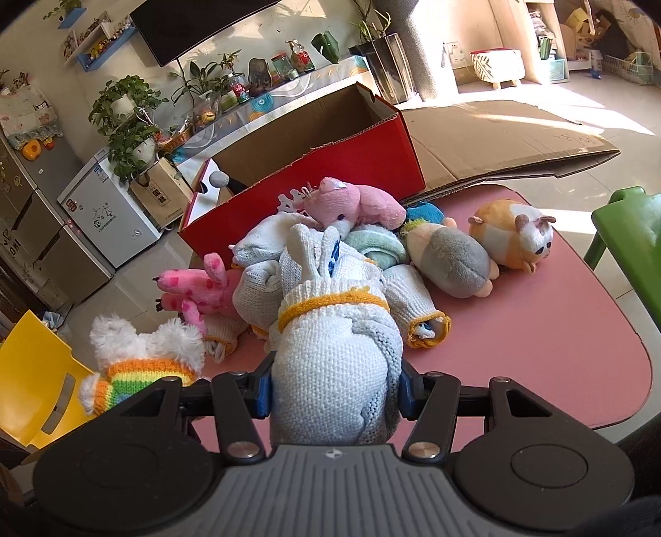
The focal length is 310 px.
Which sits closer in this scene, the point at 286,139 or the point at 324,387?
the point at 324,387

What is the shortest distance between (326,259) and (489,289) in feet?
0.71

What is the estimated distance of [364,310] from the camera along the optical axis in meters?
0.12

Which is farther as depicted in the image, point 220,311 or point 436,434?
point 220,311

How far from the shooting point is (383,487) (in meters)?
0.05

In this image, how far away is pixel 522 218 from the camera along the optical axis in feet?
0.83

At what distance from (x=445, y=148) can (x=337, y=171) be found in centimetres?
22.5

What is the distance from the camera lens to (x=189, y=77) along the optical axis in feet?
4.68

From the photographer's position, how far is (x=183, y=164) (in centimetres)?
152.4

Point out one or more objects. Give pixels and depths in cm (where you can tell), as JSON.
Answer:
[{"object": "orange-and-white hamster plush", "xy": [516, 231], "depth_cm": 26.0}, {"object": "yellow cuff", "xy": [334, 299], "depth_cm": 12.3}, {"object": "grey plush", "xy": [450, 260], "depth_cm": 26.0}, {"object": "green chair", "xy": [632, 244]}]

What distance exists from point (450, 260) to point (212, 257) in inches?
9.10

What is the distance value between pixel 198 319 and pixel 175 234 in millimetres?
1568

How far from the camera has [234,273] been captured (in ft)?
1.13

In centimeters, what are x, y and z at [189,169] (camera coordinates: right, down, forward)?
(-82.6, -67.5, 154.8)

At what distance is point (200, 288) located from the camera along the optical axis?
32.6cm

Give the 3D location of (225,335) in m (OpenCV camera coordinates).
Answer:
(-0.139, 0.062, 0.378)

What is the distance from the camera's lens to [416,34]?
1186mm
